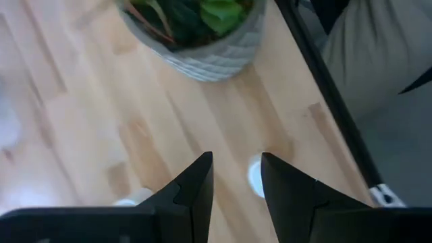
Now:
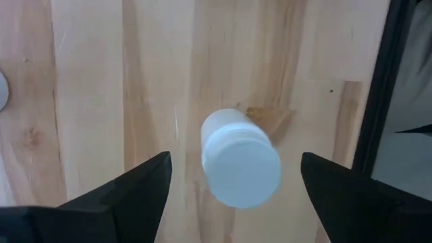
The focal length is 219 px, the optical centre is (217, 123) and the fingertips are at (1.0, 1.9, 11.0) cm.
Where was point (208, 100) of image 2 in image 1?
[242, 156]
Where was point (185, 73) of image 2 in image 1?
[225, 149]
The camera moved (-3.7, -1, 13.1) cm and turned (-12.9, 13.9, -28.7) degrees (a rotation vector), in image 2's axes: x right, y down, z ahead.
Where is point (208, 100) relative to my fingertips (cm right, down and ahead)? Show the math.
In image 1: (242, 156)
Lens distortion: small
Corrected for the turn = (242, 156) rotated by (12.9, -13.9, 28.7) degrees = (184, 103)
Parallax in x = 184 - 208 = -24 px
Pixels from centre = 184 - 217 = -33 px
Depth = (focal length * move right - pixels from centre * move ahead) / parallax = (219 * (-3.7) - (-33) * 13.1) / (-24) = (-810.3 - (-432.3)) / (-24) = -378 / (-24) = 15.8 cm
Right of the camera = (x - centre x) * depth / focal length = (208 - 217) * 15.8 / 219 = -0.6 cm
Down from the camera = (y - centre y) * depth / focal length = (100 - 123) * 15.8 / 219 = -1.7 cm
From the fingertips = (right, down, depth) - fingertips = (-0.6, -1.7, 15.8) - (1.0, 1.9, 11.0) = (-1.6, -3.6, 4.8) cm
Would closing now pinch that exact spot? no
